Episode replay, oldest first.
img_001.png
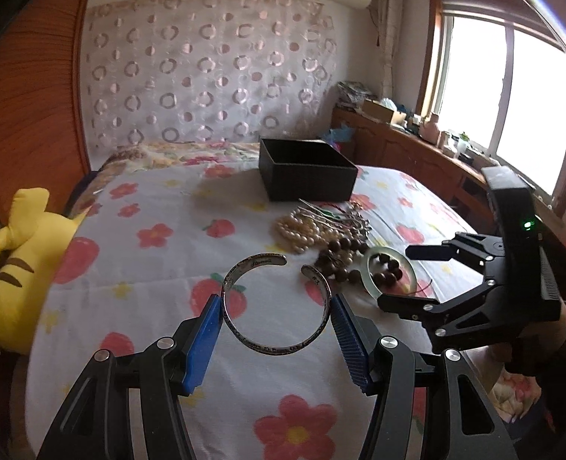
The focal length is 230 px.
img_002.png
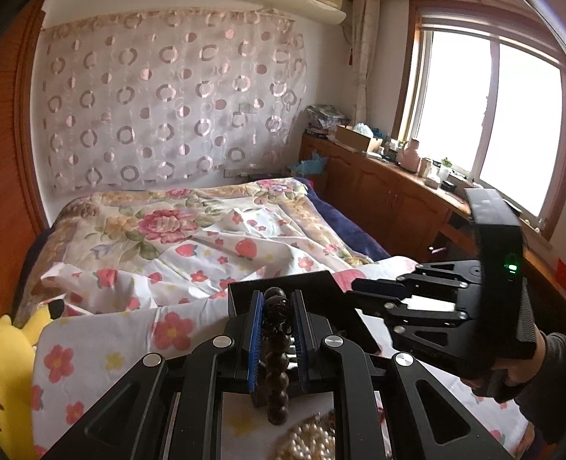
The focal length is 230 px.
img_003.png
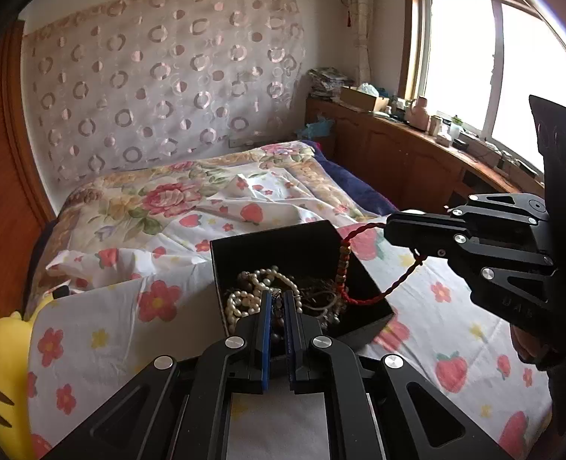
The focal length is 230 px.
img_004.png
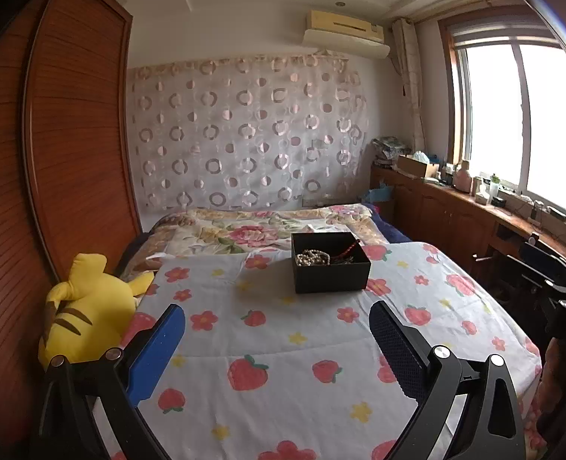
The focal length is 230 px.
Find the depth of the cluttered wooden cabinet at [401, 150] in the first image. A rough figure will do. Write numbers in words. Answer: One thousand four hundred sixty-eight millimetres
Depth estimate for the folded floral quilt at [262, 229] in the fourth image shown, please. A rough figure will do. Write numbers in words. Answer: One thousand three hundred twelve millimetres
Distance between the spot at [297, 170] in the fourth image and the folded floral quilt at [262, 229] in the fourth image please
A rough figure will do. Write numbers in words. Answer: One thousand seventy-six millimetres
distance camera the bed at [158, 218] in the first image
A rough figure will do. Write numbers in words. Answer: Two hundred sixty-three millimetres
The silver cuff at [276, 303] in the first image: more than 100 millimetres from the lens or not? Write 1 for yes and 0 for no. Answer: 1
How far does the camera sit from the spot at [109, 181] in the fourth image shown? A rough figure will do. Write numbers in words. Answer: Eight hundred seventy-one millimetres
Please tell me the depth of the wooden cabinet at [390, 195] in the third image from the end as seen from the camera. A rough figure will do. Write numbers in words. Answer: One thousand four hundred fourteen millimetres
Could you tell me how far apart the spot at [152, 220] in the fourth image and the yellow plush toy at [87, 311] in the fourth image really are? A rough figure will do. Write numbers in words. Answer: One thousand eight hundred ninety-eight millimetres
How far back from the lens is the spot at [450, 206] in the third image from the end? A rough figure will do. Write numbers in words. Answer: One thousand forty-nine millimetres
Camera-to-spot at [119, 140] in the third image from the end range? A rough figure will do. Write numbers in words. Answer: One thousand three hundred fifty millimetres
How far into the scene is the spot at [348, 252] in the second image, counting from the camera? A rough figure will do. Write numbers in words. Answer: Nine hundred sixteen millimetres
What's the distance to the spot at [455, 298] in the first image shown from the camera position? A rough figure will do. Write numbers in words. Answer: One hundred thirty-one millimetres
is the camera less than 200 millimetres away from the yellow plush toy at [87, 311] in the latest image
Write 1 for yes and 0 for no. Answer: 0
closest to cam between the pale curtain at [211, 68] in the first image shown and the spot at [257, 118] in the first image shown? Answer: The pale curtain at [211, 68] in the first image shown
